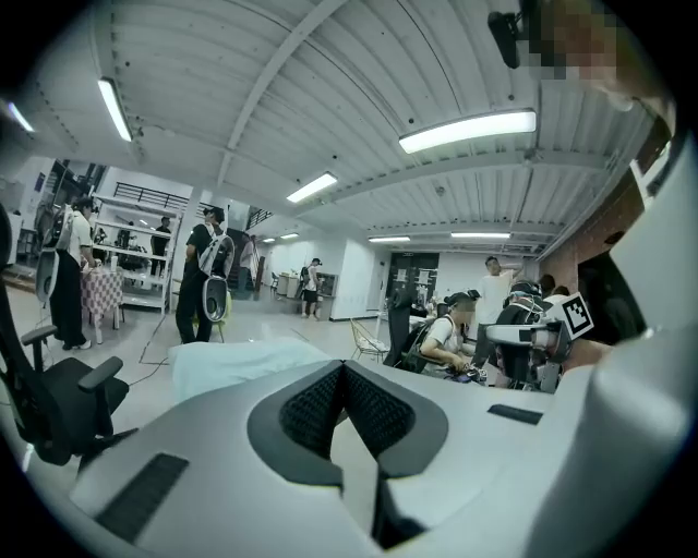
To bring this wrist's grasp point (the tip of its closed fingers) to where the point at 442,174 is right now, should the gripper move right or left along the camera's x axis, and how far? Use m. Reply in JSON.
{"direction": "right", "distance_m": 1.241}

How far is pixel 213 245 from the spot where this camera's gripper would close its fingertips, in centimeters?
185.9

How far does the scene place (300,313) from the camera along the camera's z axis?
14.893 feet

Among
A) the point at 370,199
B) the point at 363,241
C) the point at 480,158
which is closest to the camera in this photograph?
the point at 480,158

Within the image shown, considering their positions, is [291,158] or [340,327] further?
[340,327]

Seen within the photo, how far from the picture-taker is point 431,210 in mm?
3038

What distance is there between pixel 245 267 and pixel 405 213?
4.406m

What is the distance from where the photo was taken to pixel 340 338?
10.563 ft

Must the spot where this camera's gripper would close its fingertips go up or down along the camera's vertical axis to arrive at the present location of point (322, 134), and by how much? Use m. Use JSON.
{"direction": "up", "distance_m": 1.866}

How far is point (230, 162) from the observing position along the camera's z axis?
220.8cm

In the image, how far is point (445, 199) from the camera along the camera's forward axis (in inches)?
99.93

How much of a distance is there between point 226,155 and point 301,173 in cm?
127.2

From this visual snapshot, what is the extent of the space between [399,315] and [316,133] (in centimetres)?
231.4

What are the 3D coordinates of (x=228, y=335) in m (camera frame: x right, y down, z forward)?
(-1.859, 0.893, 2.234)

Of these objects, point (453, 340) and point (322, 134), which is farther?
point (322, 134)

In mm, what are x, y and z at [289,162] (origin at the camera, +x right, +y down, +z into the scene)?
(-894, -1891, 2260)

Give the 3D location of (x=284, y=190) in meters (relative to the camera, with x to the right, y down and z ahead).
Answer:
(-1.312, -1.934, 3.180)

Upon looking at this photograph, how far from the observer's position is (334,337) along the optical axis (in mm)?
3239

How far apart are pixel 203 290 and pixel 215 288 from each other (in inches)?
5.72

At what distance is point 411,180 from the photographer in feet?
6.530

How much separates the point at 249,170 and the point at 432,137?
118.20 inches

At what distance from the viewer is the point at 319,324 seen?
3909mm

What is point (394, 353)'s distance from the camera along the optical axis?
4.088ft

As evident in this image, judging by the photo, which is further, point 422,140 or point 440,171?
point 440,171

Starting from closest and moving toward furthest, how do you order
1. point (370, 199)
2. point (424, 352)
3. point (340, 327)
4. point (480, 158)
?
point (424, 352) → point (480, 158) → point (370, 199) → point (340, 327)

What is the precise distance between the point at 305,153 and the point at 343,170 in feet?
2.096

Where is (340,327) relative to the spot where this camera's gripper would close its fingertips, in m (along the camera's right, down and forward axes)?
(-0.110, 1.146, 3.876)
